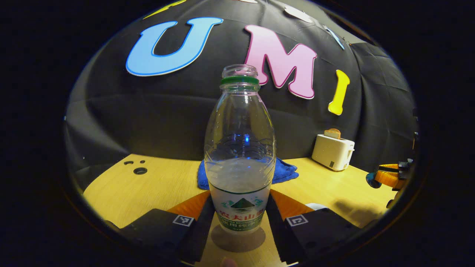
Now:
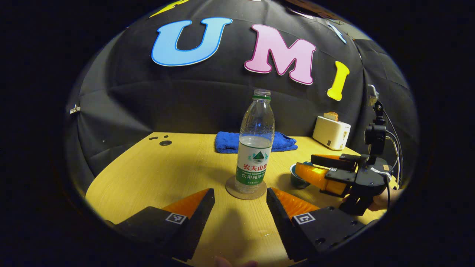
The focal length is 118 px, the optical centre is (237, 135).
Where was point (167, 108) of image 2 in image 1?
[141, 128]
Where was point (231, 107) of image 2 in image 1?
hidden
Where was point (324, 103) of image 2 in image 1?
[324, 119]
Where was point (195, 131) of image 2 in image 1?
[173, 158]
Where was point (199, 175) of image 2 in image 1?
hidden
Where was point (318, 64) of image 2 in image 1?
[319, 74]
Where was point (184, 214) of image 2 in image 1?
on the gripper
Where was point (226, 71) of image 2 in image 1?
[212, 82]
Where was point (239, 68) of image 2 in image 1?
hidden
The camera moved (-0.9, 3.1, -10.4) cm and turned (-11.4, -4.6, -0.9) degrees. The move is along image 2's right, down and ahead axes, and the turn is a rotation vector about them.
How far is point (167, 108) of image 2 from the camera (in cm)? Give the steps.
Same point in image 1: (141, 128)
Lens distortion: too large to triangulate
Depth by eye ≈ 42.5 cm
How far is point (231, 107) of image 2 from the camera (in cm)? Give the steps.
Same point in image 1: hidden, so can't triangulate
Depth by eye ≈ 47.6 cm
